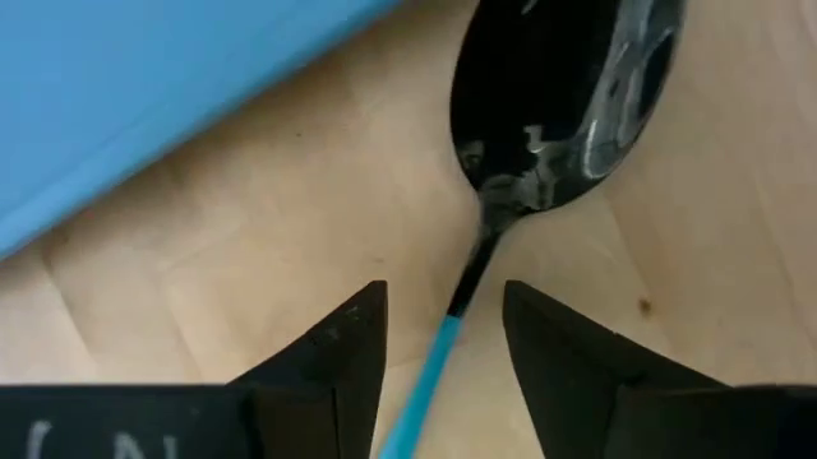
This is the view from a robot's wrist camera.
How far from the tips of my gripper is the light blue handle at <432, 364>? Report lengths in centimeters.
2.3 centimeters from the fingertips.
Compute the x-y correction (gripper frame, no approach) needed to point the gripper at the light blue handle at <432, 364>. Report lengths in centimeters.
Move the gripper 0.4 centimeters to the left and 2.3 centimeters down.
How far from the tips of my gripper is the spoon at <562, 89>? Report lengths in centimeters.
5.9 centimeters from the fingertips.
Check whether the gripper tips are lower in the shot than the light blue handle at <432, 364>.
No.
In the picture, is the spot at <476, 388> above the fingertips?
No.
